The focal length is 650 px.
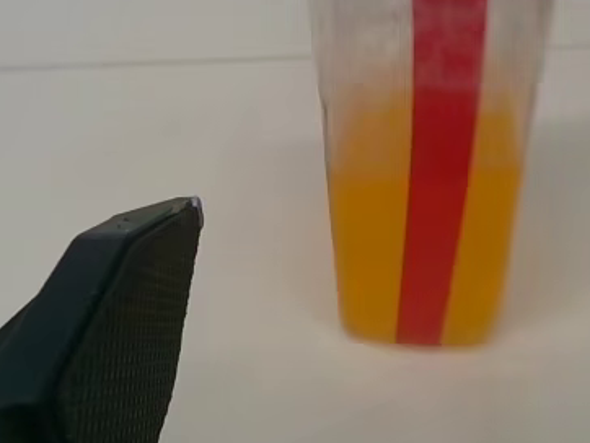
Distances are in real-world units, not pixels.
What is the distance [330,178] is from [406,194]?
0.018 meters

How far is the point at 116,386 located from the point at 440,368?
111 millimetres

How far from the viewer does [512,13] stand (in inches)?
4.25

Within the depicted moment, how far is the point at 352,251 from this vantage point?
0.503 feet

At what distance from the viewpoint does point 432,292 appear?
0.506 ft

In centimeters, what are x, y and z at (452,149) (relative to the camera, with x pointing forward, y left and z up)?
(12.7, -3.2, 1.5)

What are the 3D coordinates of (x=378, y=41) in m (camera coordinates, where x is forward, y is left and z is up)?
(0.115, -0.015, 0.033)

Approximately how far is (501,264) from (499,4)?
0.068m

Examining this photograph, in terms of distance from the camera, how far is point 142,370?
8.0 centimetres

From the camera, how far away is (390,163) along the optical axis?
0.435ft

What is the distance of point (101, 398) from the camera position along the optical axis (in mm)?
70

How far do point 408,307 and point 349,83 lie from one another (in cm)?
6.2

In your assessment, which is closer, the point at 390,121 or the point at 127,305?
the point at 127,305

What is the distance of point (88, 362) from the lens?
0.222 feet

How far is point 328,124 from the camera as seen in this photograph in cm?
13.3

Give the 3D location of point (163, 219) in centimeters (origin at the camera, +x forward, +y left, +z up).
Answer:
(9.1, 1.8, 0.0)

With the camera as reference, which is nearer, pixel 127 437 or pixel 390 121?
pixel 127 437

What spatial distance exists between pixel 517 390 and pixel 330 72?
0.302ft

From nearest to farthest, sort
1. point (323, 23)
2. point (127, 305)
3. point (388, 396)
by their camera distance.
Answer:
point (127, 305) < point (323, 23) < point (388, 396)

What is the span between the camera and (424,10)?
109 mm

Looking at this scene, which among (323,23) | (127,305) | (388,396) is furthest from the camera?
(388,396)

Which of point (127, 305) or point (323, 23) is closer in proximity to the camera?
point (127, 305)
